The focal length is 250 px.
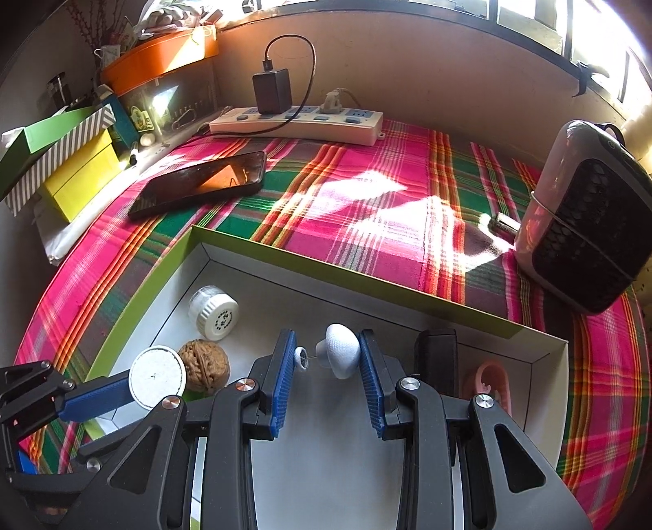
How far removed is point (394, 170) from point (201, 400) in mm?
254

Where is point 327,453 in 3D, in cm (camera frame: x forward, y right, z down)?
(9.9, 0.2, 8.7)

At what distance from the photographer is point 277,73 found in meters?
0.250

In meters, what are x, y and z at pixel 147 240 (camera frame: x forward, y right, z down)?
(0.195, -0.167, -0.031)

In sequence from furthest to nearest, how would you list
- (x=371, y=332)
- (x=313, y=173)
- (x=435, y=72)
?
(x=435, y=72), (x=313, y=173), (x=371, y=332)

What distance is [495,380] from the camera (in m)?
0.097

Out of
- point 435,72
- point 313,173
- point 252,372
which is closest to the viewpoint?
point 252,372

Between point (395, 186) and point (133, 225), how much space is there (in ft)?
0.899

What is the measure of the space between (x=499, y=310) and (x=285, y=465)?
161mm

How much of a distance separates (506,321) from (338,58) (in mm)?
451

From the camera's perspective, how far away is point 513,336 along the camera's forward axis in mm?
101

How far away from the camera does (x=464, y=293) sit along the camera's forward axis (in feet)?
0.492

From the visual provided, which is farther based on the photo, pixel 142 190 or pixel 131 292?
pixel 142 190

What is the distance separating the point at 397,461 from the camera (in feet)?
0.310

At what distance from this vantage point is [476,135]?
0.314 meters

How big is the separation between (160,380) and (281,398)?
0.204 ft

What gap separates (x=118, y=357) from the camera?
10.6 centimetres

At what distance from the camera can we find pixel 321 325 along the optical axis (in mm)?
141

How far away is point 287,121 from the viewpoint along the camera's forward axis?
27.5cm

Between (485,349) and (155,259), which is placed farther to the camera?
(155,259)

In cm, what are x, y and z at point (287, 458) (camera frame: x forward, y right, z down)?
(9.8, -1.8, 9.1)

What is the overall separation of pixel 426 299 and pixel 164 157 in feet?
1.366

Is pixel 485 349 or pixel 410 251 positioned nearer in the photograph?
pixel 485 349
